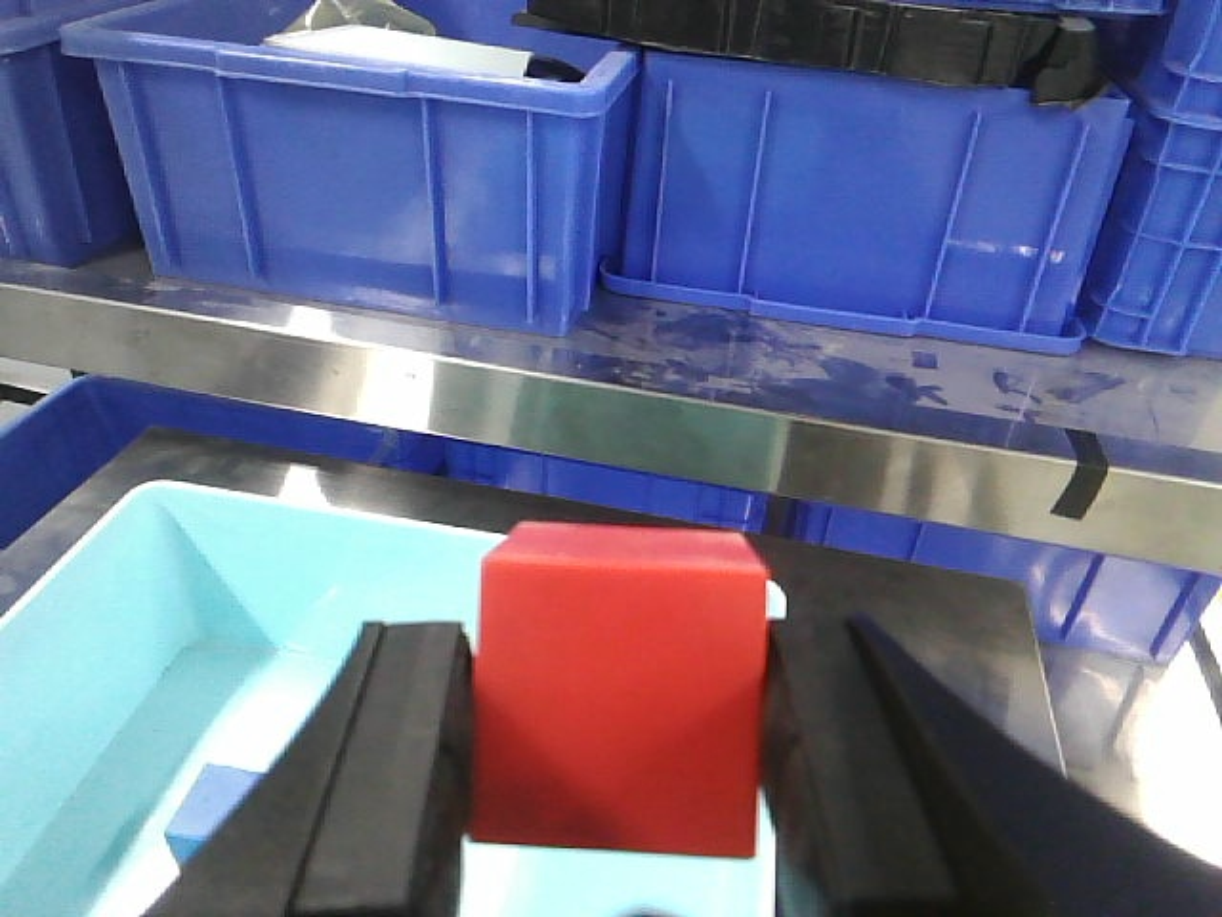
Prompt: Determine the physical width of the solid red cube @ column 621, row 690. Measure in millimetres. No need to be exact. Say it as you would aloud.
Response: Thirty-three millimetres.

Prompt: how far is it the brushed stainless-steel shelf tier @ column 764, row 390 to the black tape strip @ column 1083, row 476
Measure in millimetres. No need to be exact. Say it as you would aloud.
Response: One hundred eighty-four millimetres.

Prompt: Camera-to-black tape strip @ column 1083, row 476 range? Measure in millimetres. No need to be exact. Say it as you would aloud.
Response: Five hundred thirty-six millimetres.

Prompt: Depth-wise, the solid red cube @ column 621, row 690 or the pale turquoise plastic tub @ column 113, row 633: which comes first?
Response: The solid red cube.

